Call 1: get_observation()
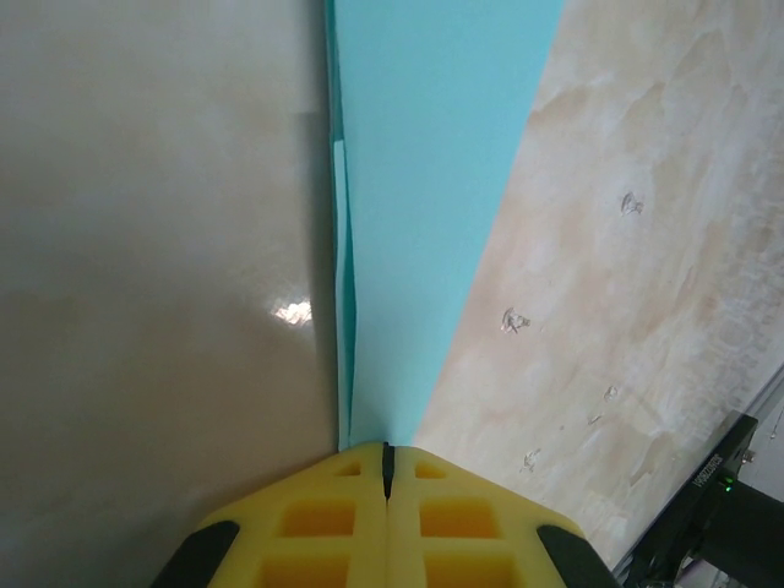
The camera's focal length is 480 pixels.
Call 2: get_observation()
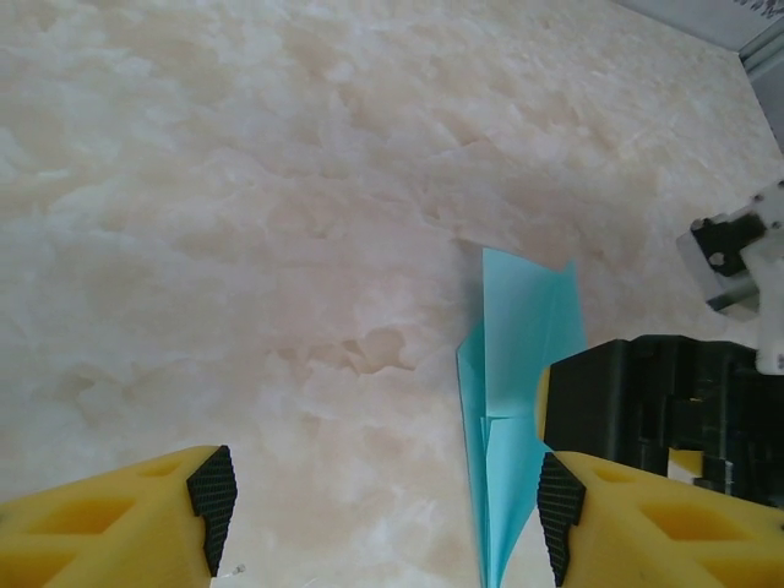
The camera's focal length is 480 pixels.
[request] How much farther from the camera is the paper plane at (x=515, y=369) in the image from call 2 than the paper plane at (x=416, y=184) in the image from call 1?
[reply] 22.3 cm
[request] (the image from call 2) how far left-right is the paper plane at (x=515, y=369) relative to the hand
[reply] right 7.9 cm
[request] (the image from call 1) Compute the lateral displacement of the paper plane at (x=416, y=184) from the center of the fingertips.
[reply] right 0.4 cm
